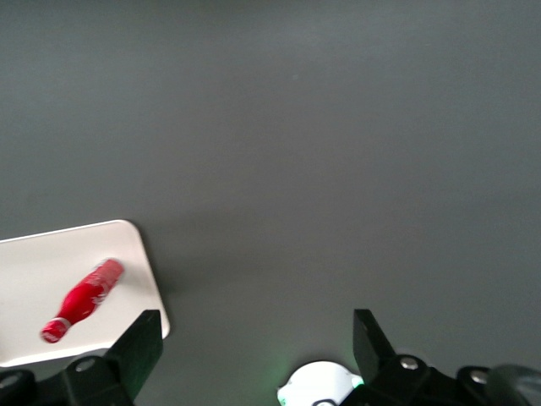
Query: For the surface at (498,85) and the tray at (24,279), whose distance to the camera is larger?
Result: the tray at (24,279)
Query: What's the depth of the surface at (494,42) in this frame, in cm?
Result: 51.8 centimetres
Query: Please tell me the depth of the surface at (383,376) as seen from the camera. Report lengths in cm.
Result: 9.1 centimetres
